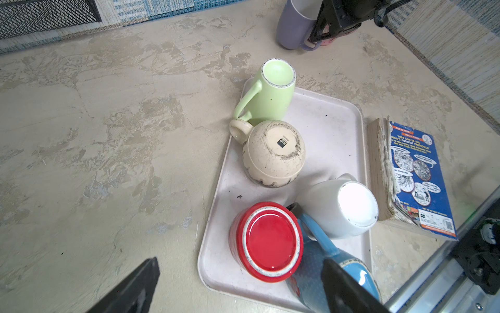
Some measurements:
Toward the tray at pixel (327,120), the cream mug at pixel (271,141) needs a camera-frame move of 148mm to the right, 51mm up and 137mm forward.
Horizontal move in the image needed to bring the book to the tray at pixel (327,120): left.
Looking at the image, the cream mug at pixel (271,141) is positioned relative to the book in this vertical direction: up.
